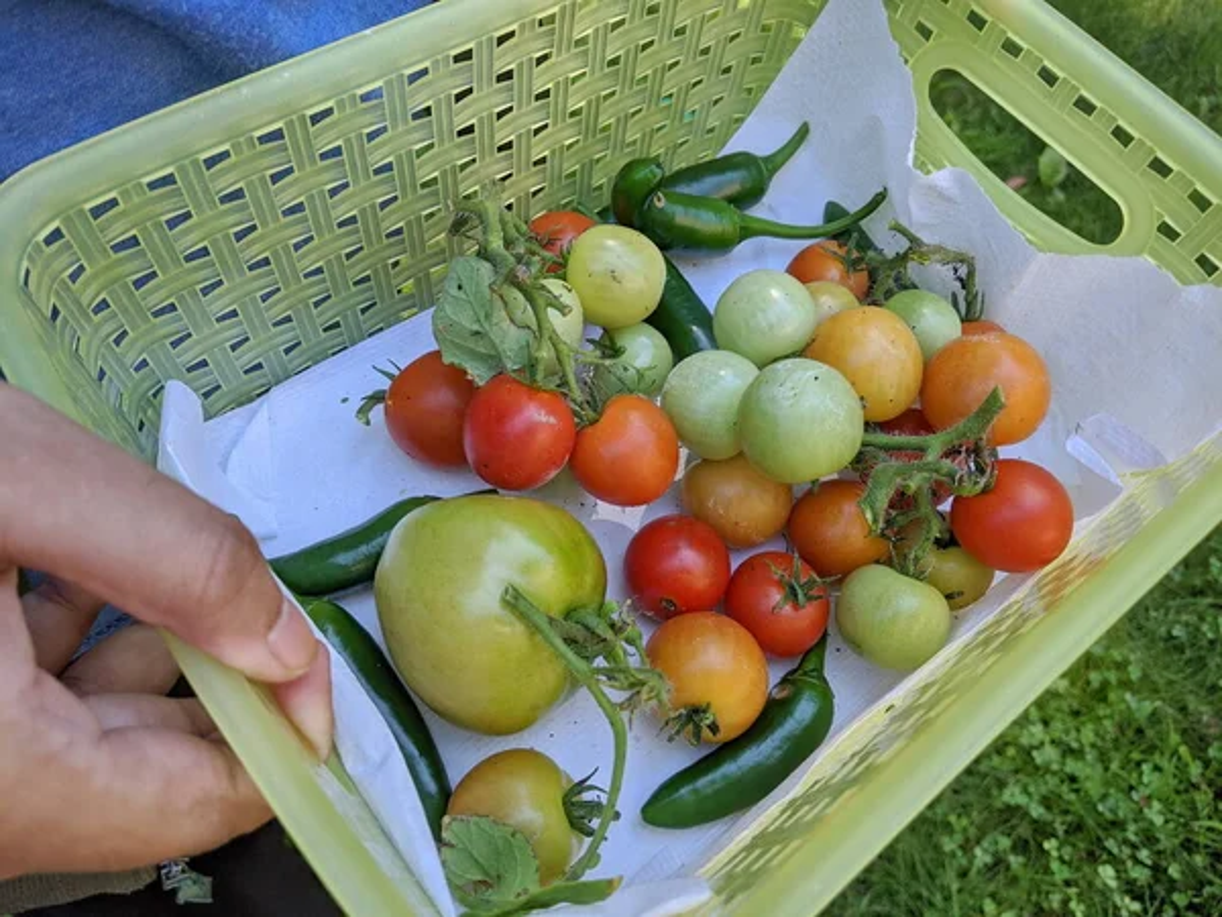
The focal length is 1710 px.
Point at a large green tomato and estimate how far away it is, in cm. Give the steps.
Position in the image: (471, 610)
Edge pixels: (457, 724), (508, 498)
Size in pixels = √((508 - 457)² + (724 - 498)²) = 232 px
True size ≈ 5.9 cm
Depth = focal length · true size / size in pixels = 1710 · 5.9 / 232 = 43.5 cm
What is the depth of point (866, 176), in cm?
55.3
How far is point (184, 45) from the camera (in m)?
0.499
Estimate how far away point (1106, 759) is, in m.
0.585
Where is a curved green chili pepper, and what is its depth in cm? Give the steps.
Position in the image: (726, 223)
Edge pixels: (638, 223), (872, 212)
Size in pixels = √((872 - 638)² + (223 - 212)²) = 234 px
True size ≈ 7.2 cm
Depth = focal length · true size / size in pixels = 1710 · 7.2 / 234 = 52.6 cm
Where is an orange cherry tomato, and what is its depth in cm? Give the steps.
Position in the image: (711, 671)
Edge pixels: (673, 618), (752, 722)
Size in pixels = √((752 - 673)² + (722 - 618)²) = 131 px
True size ≈ 3.5 cm
Depth = focal length · true size / size in pixels = 1710 · 3.5 / 131 = 45.7 cm
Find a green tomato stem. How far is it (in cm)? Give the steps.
Position in the image: (603, 706)
Edge pixels: (516, 587), (597, 860)
Size in pixels = √((597 - 516)² + (860 - 587)²) = 285 px
True size ≈ 7.1 cm
Depth = focal length · true size / size in pixels = 1710 · 7.1 / 285 = 42.6 cm
